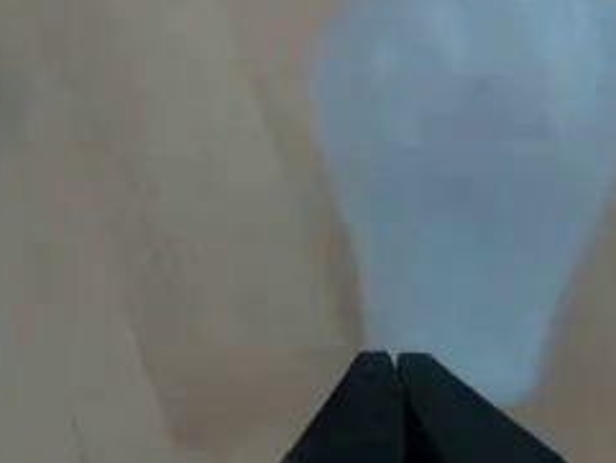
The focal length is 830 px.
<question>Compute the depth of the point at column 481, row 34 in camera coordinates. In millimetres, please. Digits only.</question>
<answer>168</answer>
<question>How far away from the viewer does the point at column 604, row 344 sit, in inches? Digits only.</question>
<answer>6.7</answer>
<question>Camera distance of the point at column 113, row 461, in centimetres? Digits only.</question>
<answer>17.8</answer>
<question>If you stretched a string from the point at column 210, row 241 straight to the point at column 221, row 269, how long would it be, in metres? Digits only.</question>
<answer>0.007</answer>
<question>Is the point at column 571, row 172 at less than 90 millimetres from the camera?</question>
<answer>No.</answer>
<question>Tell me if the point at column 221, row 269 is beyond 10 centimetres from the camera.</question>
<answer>Yes.</answer>
